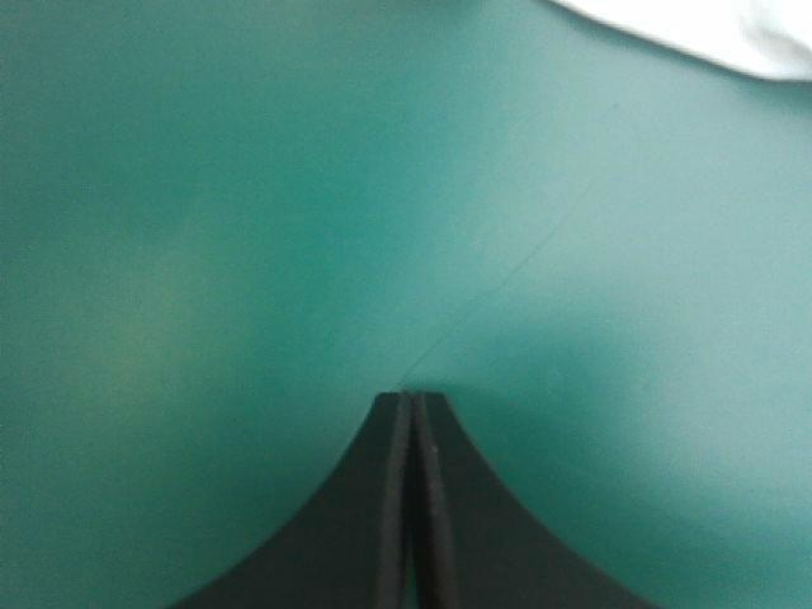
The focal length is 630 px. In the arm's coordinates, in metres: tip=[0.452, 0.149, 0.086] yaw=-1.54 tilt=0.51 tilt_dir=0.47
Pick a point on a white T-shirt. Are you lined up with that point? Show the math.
White T-shirt: pixel (711, 26)
Spot straight below the gripper: (411, 439)
Gap right in the image ≈ 0.054 m
Gap up in the image ≈ 0.076 m
Image right, in the arm's axes = (cos(yaw), sin(yaw)) = (cos(-1.54), sin(-1.54)) = (0.031, -1.000)
Image up, in the arm's axes = (-sin(yaw), cos(yaw)) = (1.000, 0.031)
Move = gap right · image right + gap up · image up = 0.054 · (0.031, -1.000) + 0.076 · (1.000, 0.031) = (0.078, -0.052) m
New position = tip + move = (0.452, 0.149) + (0.078, -0.052) = (0.530, 0.097) m
Distance to move = √(0.078² + (-0.052)²) = 0.094 m
Lined up (within 0.02 m)? 0.094 ≥ 0.02, so no
